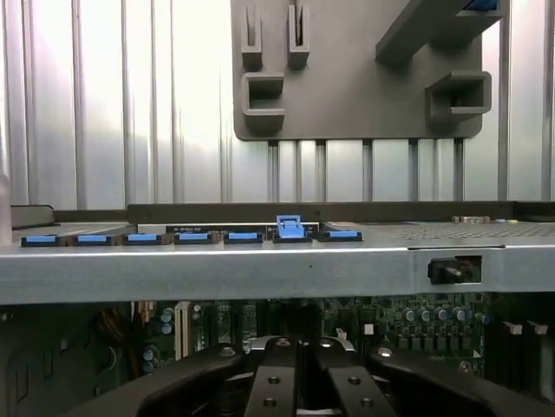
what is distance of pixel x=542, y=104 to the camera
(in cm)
The depth is 29.6 cm.
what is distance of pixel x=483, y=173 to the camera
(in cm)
The depth is 29.4 cm.
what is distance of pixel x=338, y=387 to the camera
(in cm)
The depth is 8.3 cm.
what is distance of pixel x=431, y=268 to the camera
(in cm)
The depth is 12.0 cm.
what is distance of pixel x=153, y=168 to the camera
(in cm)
The depth is 28.3 cm.
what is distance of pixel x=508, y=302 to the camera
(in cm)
The depth is 27.4 cm.
